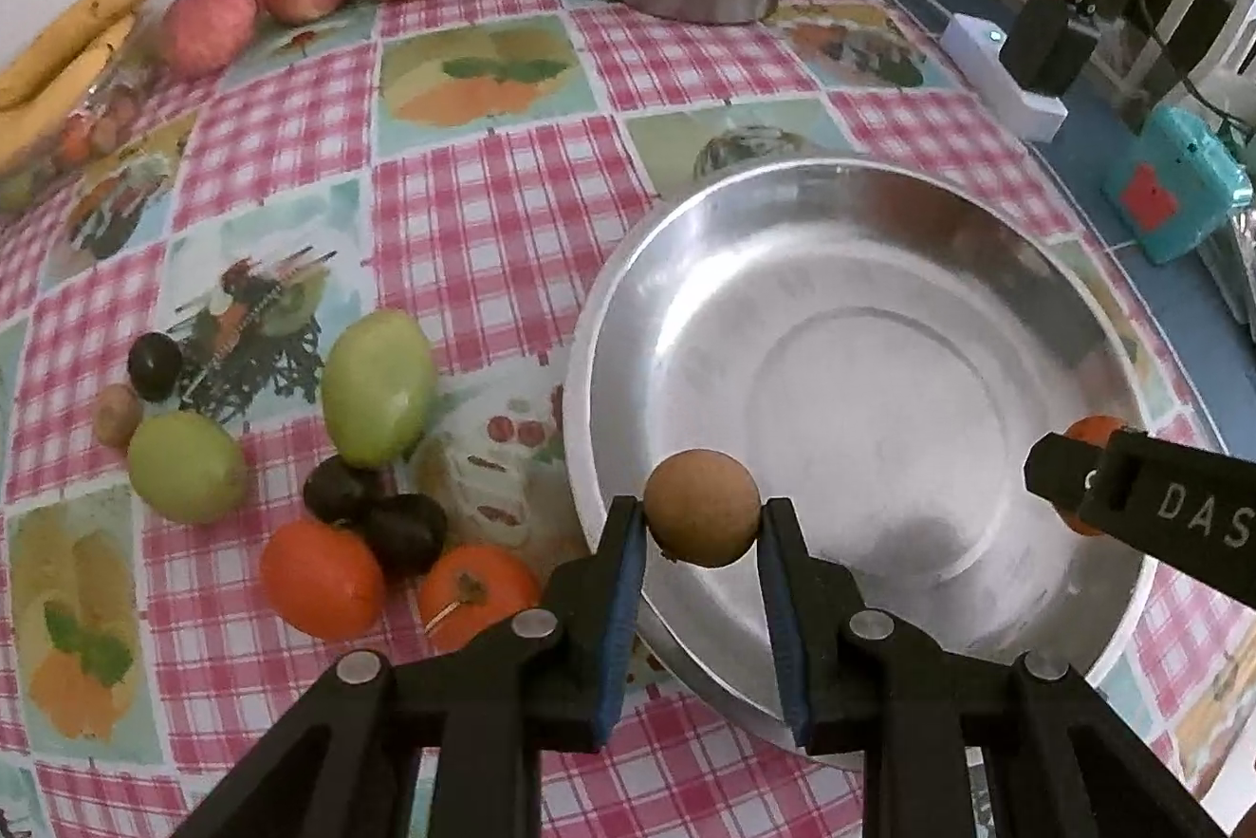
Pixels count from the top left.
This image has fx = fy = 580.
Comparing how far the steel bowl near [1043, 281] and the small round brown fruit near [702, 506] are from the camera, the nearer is the small round brown fruit.
